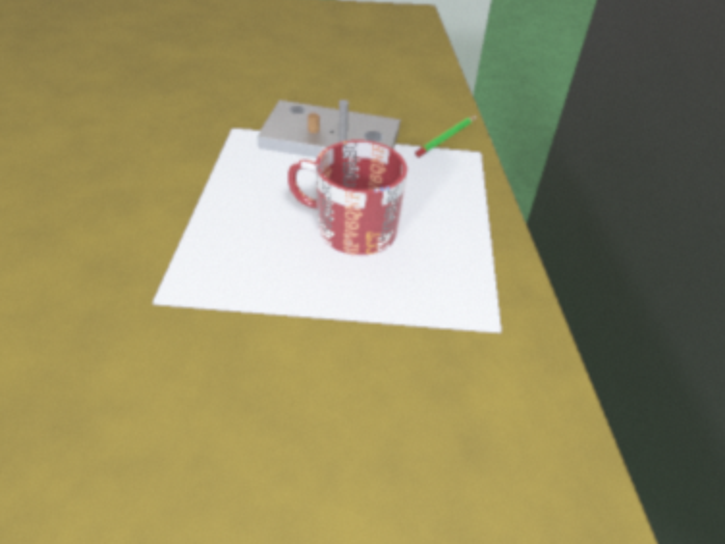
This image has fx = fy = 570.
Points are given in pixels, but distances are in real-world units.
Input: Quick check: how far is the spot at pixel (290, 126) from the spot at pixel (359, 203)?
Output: Around 22.7 cm
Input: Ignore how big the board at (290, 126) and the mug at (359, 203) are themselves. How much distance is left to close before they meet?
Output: Around 7.1 cm
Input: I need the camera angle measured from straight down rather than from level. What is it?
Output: Around 45°
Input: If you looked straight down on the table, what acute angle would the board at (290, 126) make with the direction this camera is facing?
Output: Around 81°
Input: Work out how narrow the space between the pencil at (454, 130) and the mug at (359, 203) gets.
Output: Around 11.1 cm
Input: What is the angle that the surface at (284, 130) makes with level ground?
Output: Around 1°
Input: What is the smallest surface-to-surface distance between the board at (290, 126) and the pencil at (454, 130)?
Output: Around 2.6 cm
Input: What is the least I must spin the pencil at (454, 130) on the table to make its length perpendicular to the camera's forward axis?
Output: Around 49°
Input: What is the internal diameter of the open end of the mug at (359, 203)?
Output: Around 7.7 cm
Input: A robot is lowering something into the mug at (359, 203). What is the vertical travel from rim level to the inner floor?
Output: Around 7.3 cm
